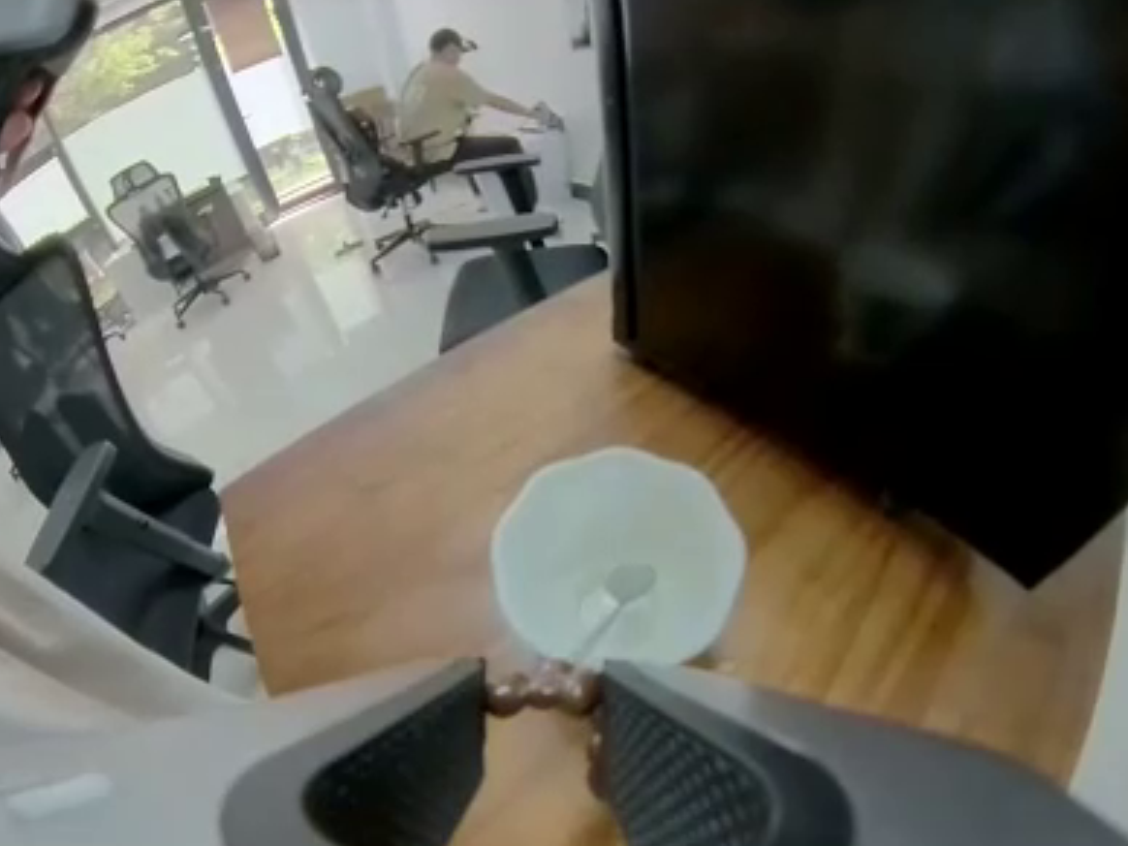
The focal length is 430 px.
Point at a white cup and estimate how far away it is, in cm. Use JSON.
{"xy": [707, 510], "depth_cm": 18.4}
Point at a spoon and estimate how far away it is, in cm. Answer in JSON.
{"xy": [629, 582], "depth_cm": 19.7}
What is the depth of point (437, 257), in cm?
264.6
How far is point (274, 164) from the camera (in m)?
3.71
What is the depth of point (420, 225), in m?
2.72
